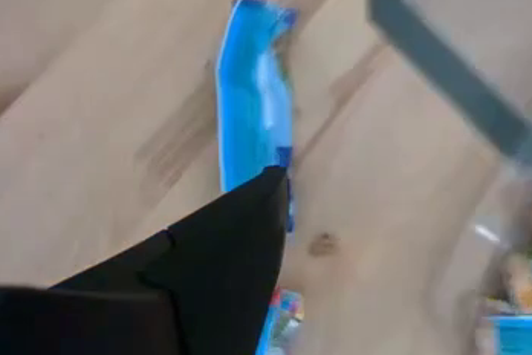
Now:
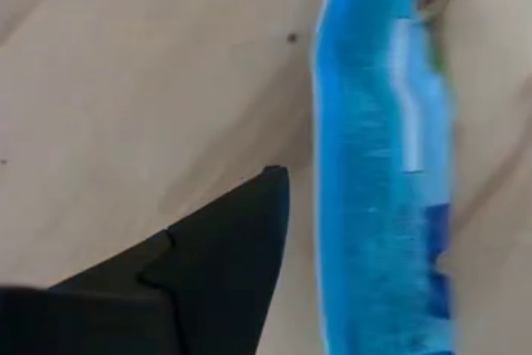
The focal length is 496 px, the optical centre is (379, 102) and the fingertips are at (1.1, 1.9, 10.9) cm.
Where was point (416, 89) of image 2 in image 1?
[273, 90]
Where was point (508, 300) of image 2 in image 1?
[327, 194]
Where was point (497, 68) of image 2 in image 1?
[317, 76]
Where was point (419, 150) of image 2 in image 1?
[274, 119]
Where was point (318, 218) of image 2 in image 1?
[221, 154]
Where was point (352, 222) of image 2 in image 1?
[239, 155]
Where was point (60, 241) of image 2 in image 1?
[75, 183]
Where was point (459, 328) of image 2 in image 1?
[297, 207]
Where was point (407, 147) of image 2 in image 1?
[267, 118]
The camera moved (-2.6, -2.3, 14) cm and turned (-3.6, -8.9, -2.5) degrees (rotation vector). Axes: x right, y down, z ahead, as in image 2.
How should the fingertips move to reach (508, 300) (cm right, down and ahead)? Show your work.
Same point in image 1: (327, 194)
Lens distortion: small
Without the rotation = (327, 194) rotated by (3.6, 8.9, 2.5) degrees = (401, 161)
Parallax in y = 161 - 300 = -139 px
Pixels from centre = 161 - 102 = 59 px
Depth = (focal length * move down - pixels from centre * move ahead) / parallax = (496 * (-2.3) - 59 * 14) / (-139) = (-1140.8 - 826) / (-139) = -1966.8 / (-139) = 14.1 cm
Right of the camera = (x - centre x) * depth / focal length = (508 - 379) * 14.1 / 496 = 3.7 cm
Down from the camera = (y - centre y) * depth / focal length = (300 - 102) * 14.1 / 496 = 5.6 cm
Offset = (right, down, depth) - fingertips = (3.7, 5.6, 14.1) - (1.1, 1.9, 10.9) = (2.6, 3.7, 3.2) cm
Between the fingers? no
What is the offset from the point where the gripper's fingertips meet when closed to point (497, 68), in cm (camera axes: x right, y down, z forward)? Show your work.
Same point in image 1: (317, 76)
Lens distortion: small
Without the rotation = (317, 76) rotated by (3.6, 8.9, 2.5) degrees = (396, 44)
Parallax in x = 396 - 497 = -101 px
Pixels from centre = 396 - 379 = 17 px
Depth = (focal length * move right - pixels from centre * move ahead) / parallax = (496 * (-2.6) - 17 * 14) / (-101) = (-1289.6 - 238) / (-101) = -1527.6 / (-101) = 15.1 cm
Right of the camera = (x - centre x) * depth / focal length = (497 - 379) * 15.1 / 496 = 3.6 cm
Down from the camera = (y - centre y) * depth / focal length = (68 - 102) * 15.1 / 496 = -1.0 cm
Offset = (right, down, depth) - fingertips = (3.6, -1.0, 15.1) - (1.1, 1.9, 10.9) = (2.5, -2.9, 4.2) cm
Between the fingers? no
